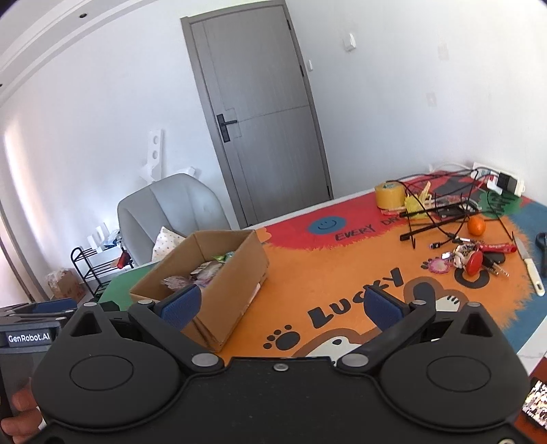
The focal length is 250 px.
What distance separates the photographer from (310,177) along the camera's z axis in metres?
2.209

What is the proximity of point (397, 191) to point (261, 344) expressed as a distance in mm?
482

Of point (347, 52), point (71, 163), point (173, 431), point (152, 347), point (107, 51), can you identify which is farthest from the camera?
point (71, 163)

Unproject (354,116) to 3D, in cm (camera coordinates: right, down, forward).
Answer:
(44.7, -65.4, 140.5)

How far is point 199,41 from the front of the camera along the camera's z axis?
1577 mm

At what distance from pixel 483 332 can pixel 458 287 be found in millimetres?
343

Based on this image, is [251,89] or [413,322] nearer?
[413,322]

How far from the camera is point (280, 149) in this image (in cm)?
206.2

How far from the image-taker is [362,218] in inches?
23.89

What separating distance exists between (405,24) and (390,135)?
0.568 meters

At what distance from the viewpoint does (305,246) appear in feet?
1.836

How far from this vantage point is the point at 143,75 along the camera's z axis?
5.169 ft

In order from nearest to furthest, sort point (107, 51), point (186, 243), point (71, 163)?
point (186, 243) < point (107, 51) < point (71, 163)

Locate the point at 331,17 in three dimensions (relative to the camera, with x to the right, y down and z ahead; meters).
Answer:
(0.297, -1.220, 1.110)

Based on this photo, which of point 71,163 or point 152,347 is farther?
point 71,163

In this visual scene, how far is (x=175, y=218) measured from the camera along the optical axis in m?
1.066

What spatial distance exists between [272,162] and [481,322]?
210.5 cm

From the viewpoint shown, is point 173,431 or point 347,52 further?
point 347,52

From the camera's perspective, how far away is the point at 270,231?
67.7 centimetres

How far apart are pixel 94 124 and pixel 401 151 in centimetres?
226.3

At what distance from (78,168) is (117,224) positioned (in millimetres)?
646

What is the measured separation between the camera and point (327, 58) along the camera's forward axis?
1.406 m

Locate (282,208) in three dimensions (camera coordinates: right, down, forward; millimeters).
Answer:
(18, -149, 2263)
